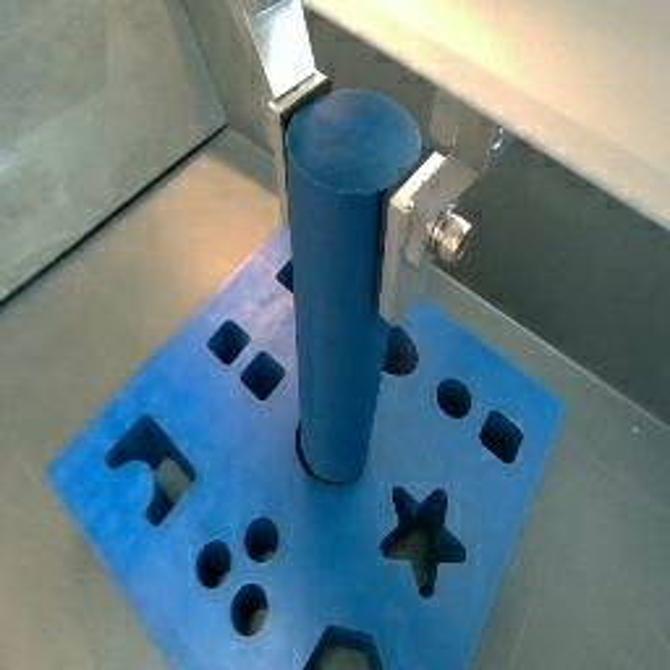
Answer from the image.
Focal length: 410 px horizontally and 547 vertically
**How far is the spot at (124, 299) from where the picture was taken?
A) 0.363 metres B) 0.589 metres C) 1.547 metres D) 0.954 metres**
A) 0.363 metres

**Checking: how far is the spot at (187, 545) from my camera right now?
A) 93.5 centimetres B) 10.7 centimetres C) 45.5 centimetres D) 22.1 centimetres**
D) 22.1 centimetres

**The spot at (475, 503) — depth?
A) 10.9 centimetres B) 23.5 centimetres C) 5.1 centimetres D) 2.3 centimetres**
B) 23.5 centimetres

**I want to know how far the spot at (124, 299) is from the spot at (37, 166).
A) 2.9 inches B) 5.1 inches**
B) 5.1 inches

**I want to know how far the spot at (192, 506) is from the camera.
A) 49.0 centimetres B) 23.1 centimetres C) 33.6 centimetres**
B) 23.1 centimetres

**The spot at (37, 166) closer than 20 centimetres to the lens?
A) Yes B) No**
B) No

